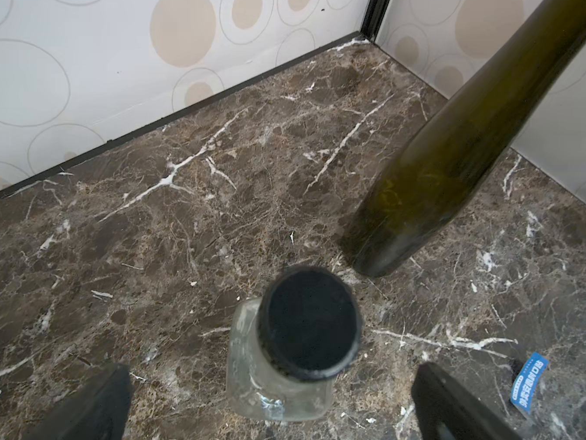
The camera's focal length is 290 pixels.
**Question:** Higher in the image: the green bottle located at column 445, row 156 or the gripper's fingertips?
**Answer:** the green bottle located at column 445, row 156

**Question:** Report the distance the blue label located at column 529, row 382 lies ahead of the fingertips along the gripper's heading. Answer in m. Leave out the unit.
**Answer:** 0.14

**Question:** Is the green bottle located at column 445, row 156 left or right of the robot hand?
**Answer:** right

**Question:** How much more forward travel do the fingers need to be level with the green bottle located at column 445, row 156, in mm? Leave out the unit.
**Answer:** 142

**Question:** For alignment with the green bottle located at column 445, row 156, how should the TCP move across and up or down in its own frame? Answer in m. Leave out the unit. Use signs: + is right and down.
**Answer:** (0.13, -0.03)

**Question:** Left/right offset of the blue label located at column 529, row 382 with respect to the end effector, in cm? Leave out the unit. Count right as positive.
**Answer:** 28

